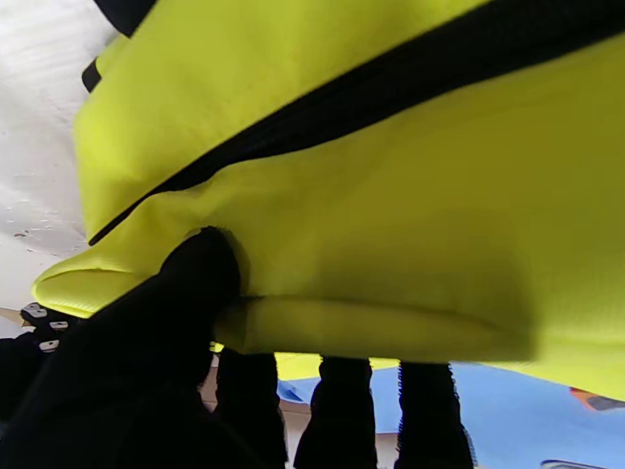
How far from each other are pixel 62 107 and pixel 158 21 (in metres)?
0.09

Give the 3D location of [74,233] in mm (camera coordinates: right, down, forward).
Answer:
(-223, -1, 306)

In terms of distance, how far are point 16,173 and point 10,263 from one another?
0.31 m

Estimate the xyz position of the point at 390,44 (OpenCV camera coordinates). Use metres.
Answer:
(0.021, -0.052, 0.103)

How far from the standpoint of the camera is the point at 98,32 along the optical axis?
0.13 meters

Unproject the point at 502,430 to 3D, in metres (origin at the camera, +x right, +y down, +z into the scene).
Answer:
(0.104, 0.109, 0.210)

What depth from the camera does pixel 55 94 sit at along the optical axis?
15.9cm

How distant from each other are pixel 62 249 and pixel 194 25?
0.34m

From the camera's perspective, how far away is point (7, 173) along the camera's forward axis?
0.753 feet

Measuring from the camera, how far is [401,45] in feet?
0.33

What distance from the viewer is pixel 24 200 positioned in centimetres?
26.2

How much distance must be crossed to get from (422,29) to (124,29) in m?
0.10

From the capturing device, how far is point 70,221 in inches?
11.18

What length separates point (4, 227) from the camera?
0.32 metres

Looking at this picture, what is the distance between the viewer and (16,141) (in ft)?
0.64

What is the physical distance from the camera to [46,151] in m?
0.20
